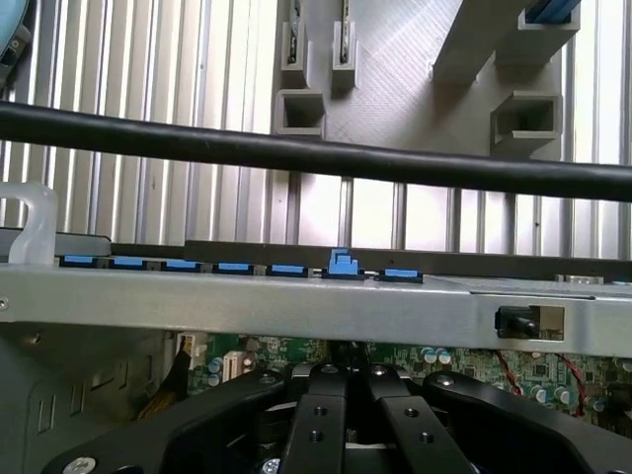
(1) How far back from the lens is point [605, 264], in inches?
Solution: About 10.0 inches.
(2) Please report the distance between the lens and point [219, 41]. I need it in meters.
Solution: Maybe 0.301 meters.
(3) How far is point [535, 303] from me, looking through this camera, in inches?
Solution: 4.5 inches.
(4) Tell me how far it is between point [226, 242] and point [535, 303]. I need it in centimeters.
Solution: Around 21.2 centimeters, point to point.
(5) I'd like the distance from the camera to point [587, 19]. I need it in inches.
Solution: Roughly 11.2 inches.
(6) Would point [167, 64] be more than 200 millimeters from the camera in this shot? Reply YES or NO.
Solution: YES
